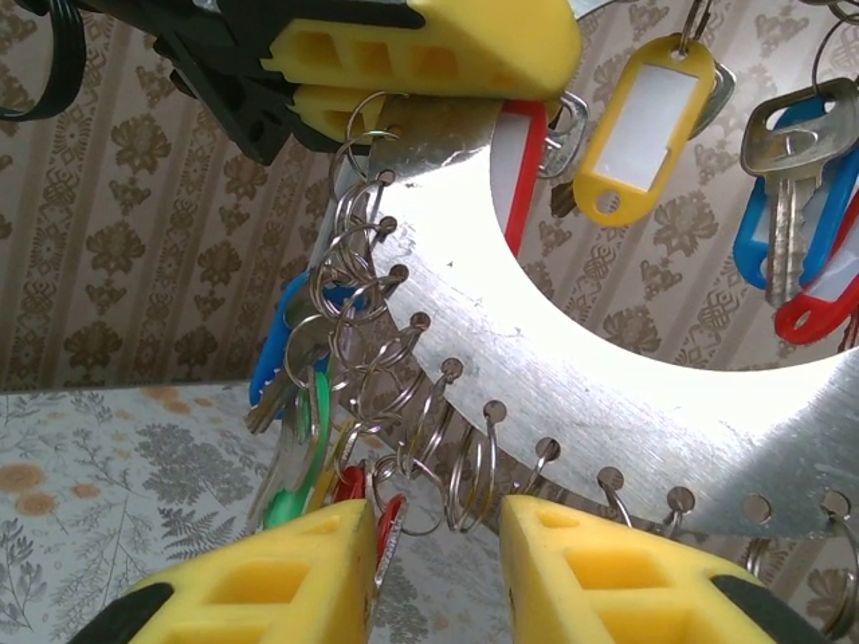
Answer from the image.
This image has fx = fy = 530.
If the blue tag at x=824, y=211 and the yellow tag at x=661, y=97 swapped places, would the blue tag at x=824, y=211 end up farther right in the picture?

no

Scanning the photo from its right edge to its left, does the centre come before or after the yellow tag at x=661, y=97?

after

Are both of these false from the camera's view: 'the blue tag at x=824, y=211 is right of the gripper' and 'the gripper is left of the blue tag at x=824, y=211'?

no

